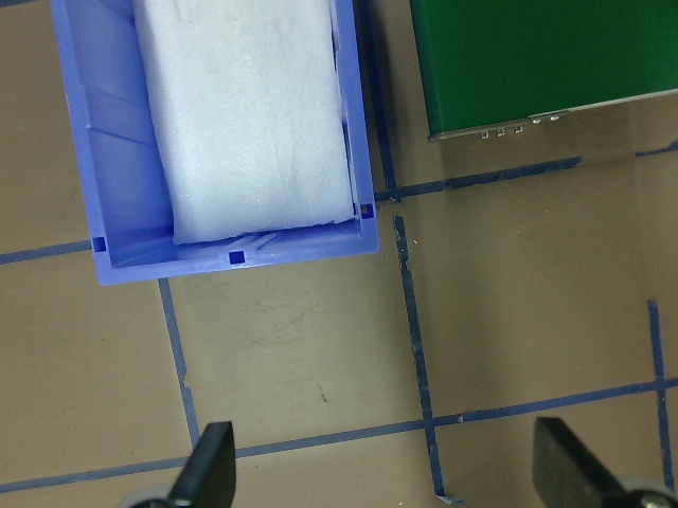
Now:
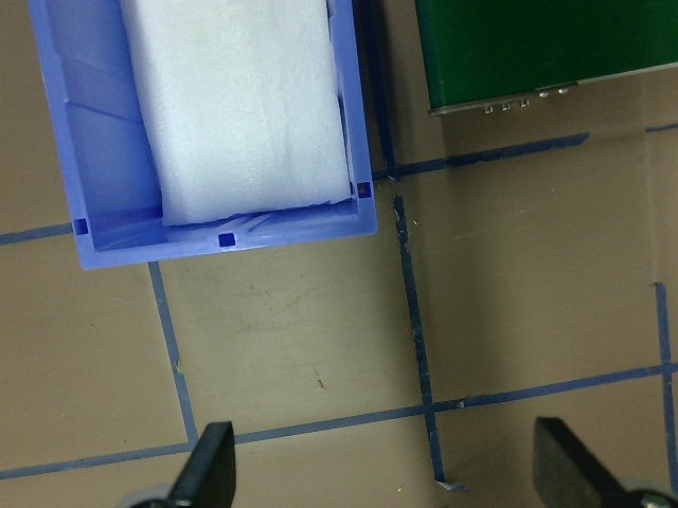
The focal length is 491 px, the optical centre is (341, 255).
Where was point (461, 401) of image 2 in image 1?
[460, 416]
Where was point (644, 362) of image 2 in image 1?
[638, 378]
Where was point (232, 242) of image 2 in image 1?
[242, 260]
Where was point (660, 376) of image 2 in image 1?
[654, 392]
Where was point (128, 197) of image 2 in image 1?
[142, 216]
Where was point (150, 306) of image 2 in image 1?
[160, 321]
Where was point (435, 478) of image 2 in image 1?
[435, 493]
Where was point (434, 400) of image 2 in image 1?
[434, 415]
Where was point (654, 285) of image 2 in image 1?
[647, 303]
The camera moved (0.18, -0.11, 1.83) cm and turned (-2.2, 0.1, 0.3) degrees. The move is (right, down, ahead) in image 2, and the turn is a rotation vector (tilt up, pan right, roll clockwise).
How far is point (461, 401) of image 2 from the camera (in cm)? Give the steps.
Same point in image 1: (460, 416)
Lens distortion: small
With the camera's turn undone = (460, 416) rotated by (2.2, -0.1, -0.3) degrees = (458, 395)
Disparity in y = 395 − 401 = -6 px, too small to triangulate
Depth by eye ≈ 49.3 cm
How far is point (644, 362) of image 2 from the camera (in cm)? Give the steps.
Same point in image 1: (638, 378)
Lens distortion: small
With the camera's turn undone = (638, 378) rotated by (2.2, -0.1, -0.3) degrees = (635, 356)
Disparity in x = 635 − 644 = -9 px, too small to triangulate
Depth by eye ≈ 48.6 cm
